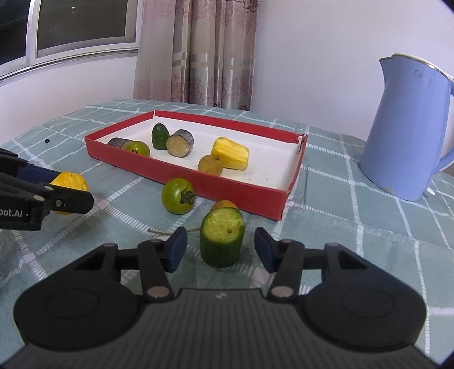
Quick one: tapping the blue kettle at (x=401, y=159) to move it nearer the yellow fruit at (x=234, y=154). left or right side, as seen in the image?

right

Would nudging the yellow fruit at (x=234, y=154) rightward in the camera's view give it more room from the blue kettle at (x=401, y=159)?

no

